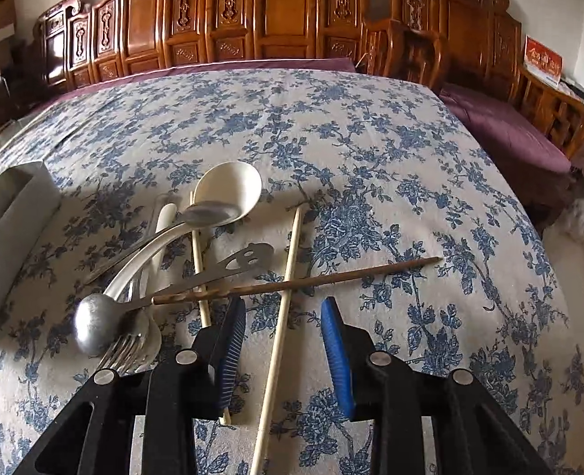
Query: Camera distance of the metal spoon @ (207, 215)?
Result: About 8.3 in.
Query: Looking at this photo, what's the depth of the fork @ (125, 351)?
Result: About 5.6 in.
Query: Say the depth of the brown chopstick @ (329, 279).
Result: About 7.3 in.
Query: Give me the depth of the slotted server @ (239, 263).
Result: About 7.7 in.
